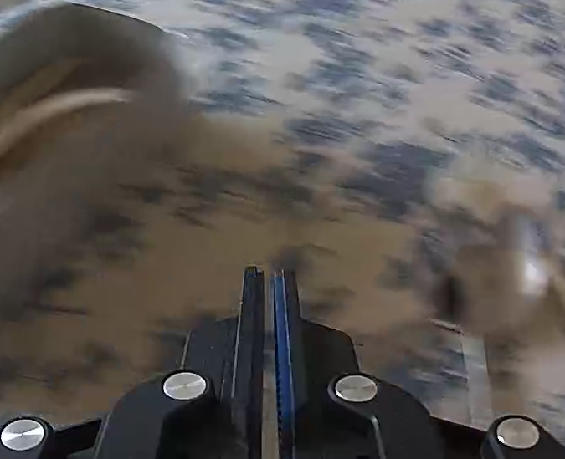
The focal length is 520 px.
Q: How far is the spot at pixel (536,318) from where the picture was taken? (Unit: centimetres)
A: 21.7
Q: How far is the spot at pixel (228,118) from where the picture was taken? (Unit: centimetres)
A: 30.0
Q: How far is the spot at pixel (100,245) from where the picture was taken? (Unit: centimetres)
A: 23.9
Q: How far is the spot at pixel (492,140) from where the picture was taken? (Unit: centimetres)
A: 29.4
